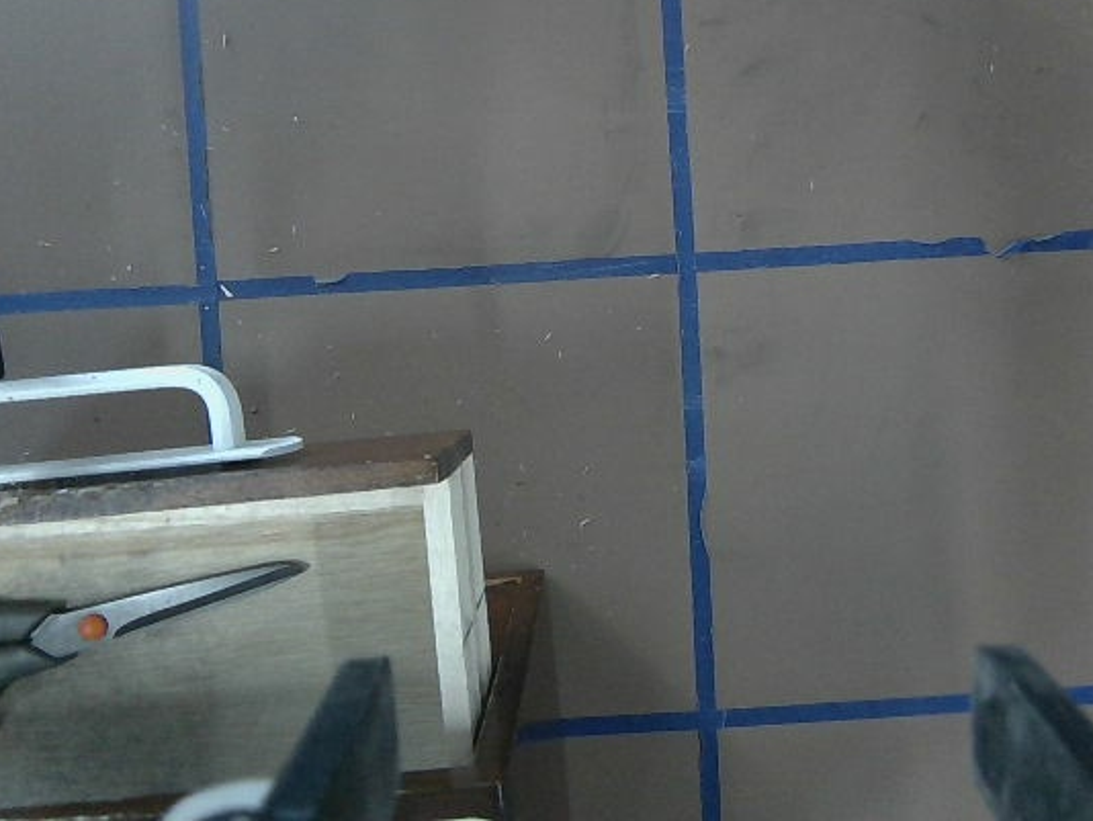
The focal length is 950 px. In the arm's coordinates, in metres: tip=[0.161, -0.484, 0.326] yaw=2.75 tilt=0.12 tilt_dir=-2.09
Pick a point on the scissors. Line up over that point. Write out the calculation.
Scissors: at (3, 641)
Where the gripper would land: (626, 453)
Offset right in the picture ≈ -0.224 m
Offset up in the picture ≈ -0.044 m
Picture right, in the arm's axes = (cos(yaw), sin(yaw)) = (cos(2.75), sin(2.75)) = (-0.924, 0.382)
Picture up, in the arm's axes = (-sin(yaw), cos(yaw)) = (-0.382, -0.924)
Move = offset right · picture right + offset up · picture up = -0.224 · (-0.924, 0.382) + (-0.044) · (-0.382, -0.924) = (0.224, -0.045) m
New position = tip + move = (0.161, -0.484) + (0.224, -0.045) = (0.385, -0.529) m
Length of the move = √(0.224² + (-0.045)²) = 0.228 m
Lined up before moving (within 0.02 m)? 0.228 ≥ 0.02, so no
